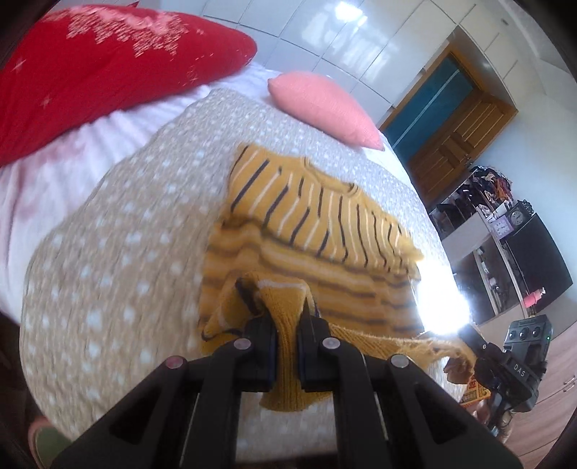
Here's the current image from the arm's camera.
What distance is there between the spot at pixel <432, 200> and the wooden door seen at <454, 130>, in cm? 115.5
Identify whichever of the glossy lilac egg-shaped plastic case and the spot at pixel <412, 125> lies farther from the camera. not in this picture
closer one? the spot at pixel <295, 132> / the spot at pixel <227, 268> spot at pixel <227, 268>
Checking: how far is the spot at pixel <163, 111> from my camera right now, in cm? 33.7
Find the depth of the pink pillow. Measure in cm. 54.0
